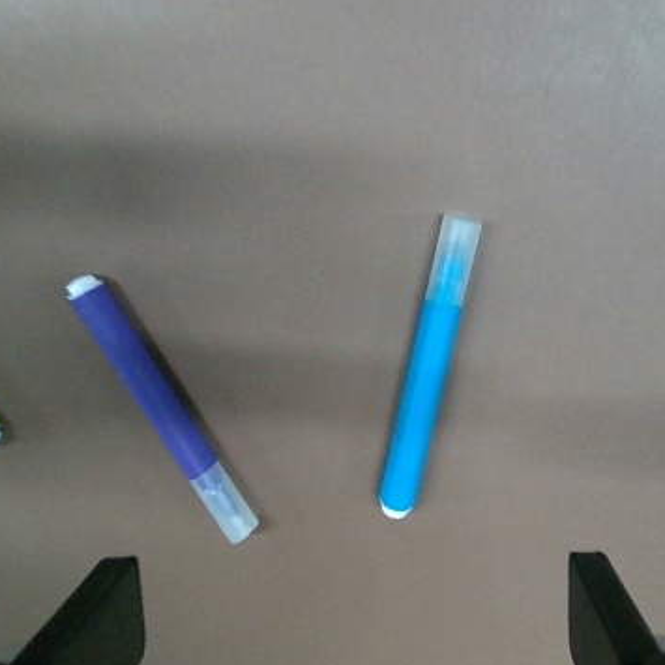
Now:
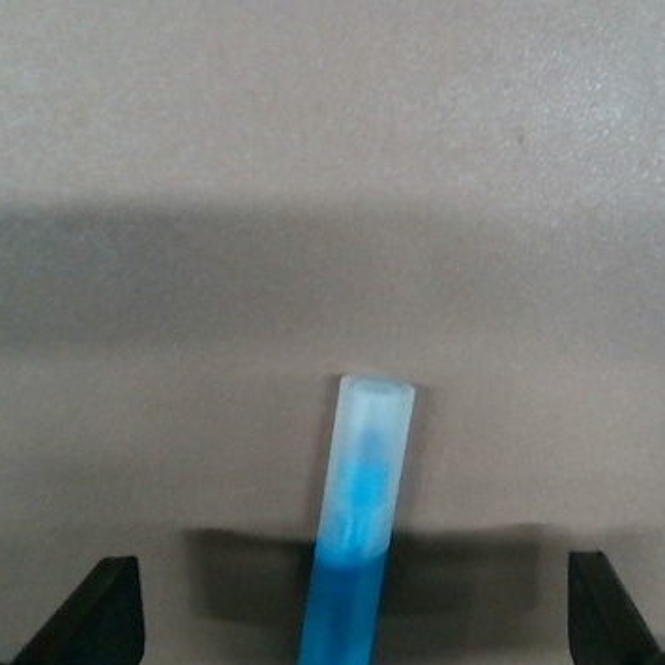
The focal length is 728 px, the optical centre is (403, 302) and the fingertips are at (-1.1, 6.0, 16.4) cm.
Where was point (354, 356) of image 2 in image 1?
[451, 204]
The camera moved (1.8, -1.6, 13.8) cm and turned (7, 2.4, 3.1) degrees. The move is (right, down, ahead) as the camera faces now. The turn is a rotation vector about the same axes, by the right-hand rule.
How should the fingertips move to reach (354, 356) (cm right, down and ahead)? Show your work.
Match in image 1: (451, 204)
Lens distortion: small
With the camera's turn undone = (451, 204) rotated by (-7, -2.4, -3.1) degrees = (417, 292)
Parallax in y = 292 − 356 = -64 px
Pixels from centre = 292 − 302 = -10 px
Depth = (focal length × move down − pixels from centre × move ahead) ÷ parallax = (728 × (-1.6) − (-10) × 13.8) ÷ (-64) = (-1164.8 − (-138)) ÷ (-64) = -1026.8 ÷ (-64) = 16.0 cm
Right of the camera = (x − centre x) × depth ÷ focal length = (354 − 403) × 16.0 ÷ 728 = -1.1 cm
Down from the camera = (y − centre y) × depth ÷ focal length = (356 − 302) × 16.0 ÷ 728 = 1.2 cm
From the fingertips = (right, down, depth) − fingertips = (-1.1, 1.2, 16.0) − (-1.1, 6.0, 16.4) = (0.0, -4.8, -0.4) cm
Is that point where the fingertips would close? no
